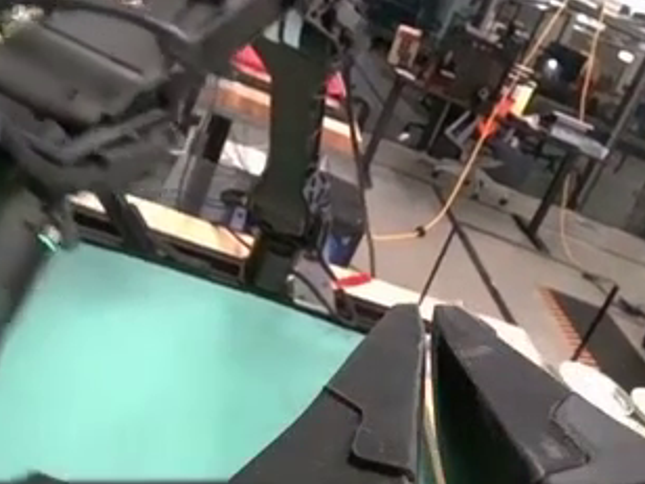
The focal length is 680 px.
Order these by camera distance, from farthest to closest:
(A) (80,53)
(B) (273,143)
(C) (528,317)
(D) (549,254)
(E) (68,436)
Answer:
1. (D) (549,254)
2. (C) (528,317)
3. (B) (273,143)
4. (E) (68,436)
5. (A) (80,53)

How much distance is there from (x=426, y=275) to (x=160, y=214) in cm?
262.7

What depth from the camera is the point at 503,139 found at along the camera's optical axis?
4.582m

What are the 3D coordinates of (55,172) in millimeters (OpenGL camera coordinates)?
(-100, 26, -266)

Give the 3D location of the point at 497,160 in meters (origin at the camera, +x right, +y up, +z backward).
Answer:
(1.224, 0.569, -4.654)

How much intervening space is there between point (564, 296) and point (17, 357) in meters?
3.669

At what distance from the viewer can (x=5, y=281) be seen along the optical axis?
26.2 centimetres

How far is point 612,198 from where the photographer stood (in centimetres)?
477.4

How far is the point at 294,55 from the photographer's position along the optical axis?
52.9 cm

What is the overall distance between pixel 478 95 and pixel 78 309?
4.184 metres

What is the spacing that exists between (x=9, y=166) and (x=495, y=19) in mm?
4520

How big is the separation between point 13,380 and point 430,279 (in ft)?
9.555

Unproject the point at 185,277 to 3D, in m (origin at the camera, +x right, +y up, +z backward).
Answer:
(-0.144, -0.038, -0.744)

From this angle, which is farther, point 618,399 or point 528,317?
point 528,317

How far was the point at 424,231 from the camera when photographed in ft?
13.072

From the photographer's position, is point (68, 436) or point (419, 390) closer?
point (419, 390)

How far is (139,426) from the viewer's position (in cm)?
51.5

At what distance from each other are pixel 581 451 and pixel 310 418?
1.06 inches

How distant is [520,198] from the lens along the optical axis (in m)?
4.748

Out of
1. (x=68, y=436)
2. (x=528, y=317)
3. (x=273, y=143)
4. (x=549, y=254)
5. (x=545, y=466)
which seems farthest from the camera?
(x=549, y=254)

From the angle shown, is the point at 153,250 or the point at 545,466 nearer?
the point at 545,466

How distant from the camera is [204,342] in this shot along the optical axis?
0.645m

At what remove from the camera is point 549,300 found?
3.672 meters
